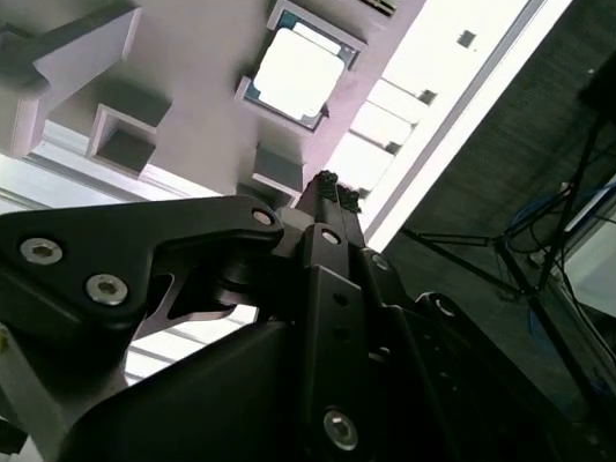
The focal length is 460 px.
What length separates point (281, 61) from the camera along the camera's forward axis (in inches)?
10.27

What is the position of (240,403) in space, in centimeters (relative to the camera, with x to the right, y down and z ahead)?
(-1.0, 2.6, 6.8)

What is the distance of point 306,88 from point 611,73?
3.712ft

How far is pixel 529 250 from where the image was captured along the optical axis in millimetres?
1338

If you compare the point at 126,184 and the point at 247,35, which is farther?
the point at 126,184

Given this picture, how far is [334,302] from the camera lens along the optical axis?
0.302 feet

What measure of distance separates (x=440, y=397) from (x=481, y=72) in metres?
0.260

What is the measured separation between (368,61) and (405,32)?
1.02 inches

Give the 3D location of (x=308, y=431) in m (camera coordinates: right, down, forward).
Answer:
(0.000, 0.027, 0.061)

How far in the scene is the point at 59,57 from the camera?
177 millimetres

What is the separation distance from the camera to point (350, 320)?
89 millimetres

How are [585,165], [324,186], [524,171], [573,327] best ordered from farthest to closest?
[524,171]
[585,165]
[573,327]
[324,186]

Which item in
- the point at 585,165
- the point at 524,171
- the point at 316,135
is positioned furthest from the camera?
the point at 524,171

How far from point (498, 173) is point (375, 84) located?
1.090 metres

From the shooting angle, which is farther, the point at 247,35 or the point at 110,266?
the point at 247,35

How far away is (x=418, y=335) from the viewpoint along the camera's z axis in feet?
0.306

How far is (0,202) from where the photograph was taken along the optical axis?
1.092 ft

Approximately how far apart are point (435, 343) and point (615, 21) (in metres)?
1.264

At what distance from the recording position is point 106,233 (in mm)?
83

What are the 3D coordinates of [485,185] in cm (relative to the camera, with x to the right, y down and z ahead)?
(49.3, -12.6, 128.6)

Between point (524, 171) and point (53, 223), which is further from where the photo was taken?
point (524, 171)

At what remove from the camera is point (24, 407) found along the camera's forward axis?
0.068 m
